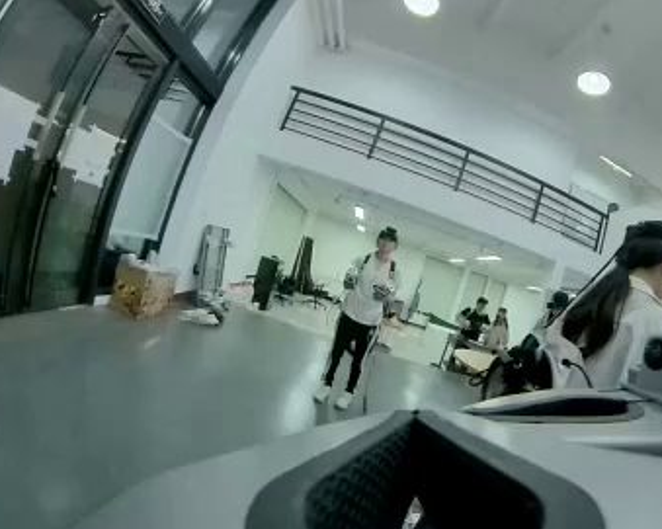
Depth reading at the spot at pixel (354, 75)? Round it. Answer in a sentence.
The camera sees the spot at pixel (354, 75) at a depth of 4.9 m.

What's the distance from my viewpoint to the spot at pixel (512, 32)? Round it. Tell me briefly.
The depth of the spot at pixel (512, 32) is 3.6 m.

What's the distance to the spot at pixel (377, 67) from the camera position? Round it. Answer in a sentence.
In this image, the depth of the spot at pixel (377, 67) is roughly 4.9 m.

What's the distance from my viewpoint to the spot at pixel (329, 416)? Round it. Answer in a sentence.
The range from the camera to the spot at pixel (329, 416) is 2.4 m.

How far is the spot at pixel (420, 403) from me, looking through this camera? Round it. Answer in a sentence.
Measured from the camera, the spot at pixel (420, 403) is 3.0 m away.

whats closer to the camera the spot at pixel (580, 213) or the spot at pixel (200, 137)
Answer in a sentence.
When the spot at pixel (580, 213) and the spot at pixel (200, 137) are compared by distance to the camera, the closer is the spot at pixel (200, 137).

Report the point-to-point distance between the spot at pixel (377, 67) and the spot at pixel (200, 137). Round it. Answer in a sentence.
The distance of the spot at pixel (377, 67) from the spot at pixel (200, 137) is about 3.4 m.

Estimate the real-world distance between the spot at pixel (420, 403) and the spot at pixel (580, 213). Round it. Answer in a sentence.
Measured in 3D, the distance from the spot at pixel (420, 403) to the spot at pixel (580, 213) is 4.8 m.

